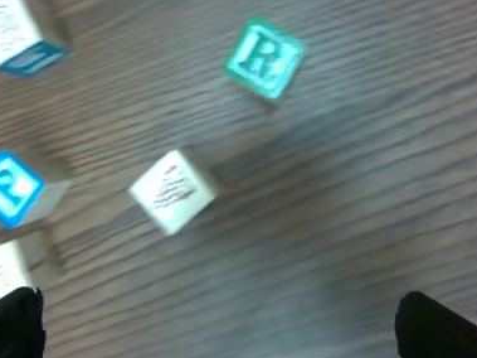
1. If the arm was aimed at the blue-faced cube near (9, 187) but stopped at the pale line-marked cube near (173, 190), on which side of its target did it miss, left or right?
right
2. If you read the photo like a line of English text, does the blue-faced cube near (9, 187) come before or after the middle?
before
